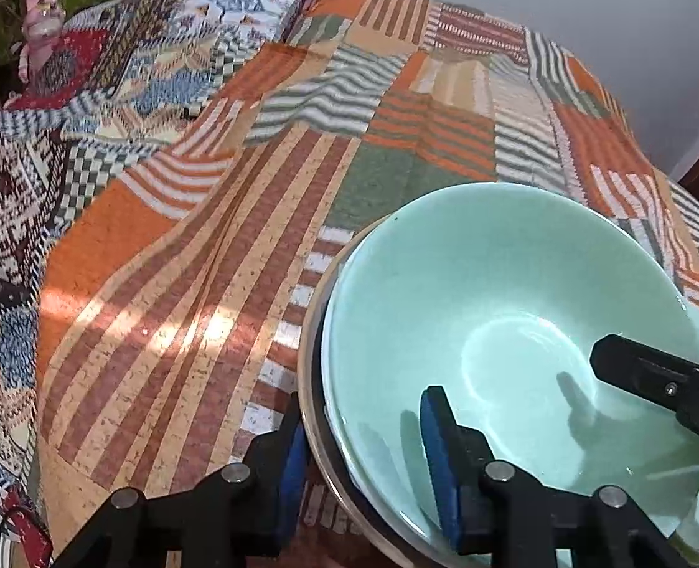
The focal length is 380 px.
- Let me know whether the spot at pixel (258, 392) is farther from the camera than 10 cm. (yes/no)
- yes
